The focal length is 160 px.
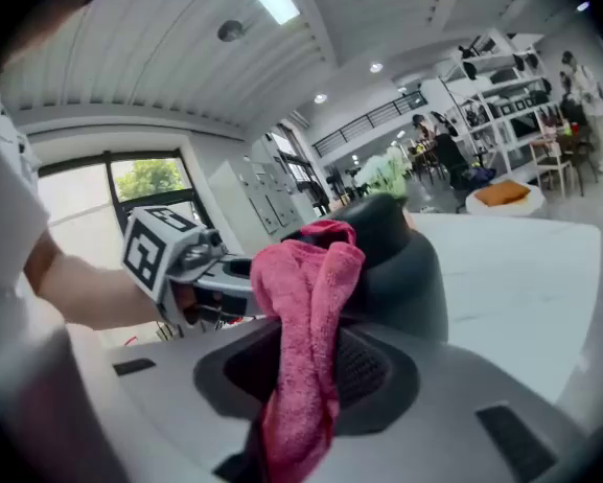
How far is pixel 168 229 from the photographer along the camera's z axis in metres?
0.126

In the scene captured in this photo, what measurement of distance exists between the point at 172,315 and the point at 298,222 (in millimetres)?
2077

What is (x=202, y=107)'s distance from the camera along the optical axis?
150.6 cm

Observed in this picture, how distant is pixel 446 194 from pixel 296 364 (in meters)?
3.193

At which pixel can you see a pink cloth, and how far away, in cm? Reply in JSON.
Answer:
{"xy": [307, 307], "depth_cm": 8.7}

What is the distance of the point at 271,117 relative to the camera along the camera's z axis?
7.287 ft

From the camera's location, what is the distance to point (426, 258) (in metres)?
0.109

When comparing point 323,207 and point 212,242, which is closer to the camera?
point 212,242

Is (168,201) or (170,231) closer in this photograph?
(170,231)

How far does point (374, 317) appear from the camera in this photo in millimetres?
112

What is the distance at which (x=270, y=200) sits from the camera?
1.806 metres

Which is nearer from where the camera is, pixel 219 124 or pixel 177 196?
pixel 177 196

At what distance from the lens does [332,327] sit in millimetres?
83

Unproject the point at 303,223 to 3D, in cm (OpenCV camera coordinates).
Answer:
(3.0, -26.6, 228.0)

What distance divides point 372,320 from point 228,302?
129 mm

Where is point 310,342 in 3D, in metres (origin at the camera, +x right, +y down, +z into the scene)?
(0.005, 0.057, 0.081)

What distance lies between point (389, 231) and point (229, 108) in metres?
2.818

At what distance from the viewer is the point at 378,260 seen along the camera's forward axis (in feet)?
0.378
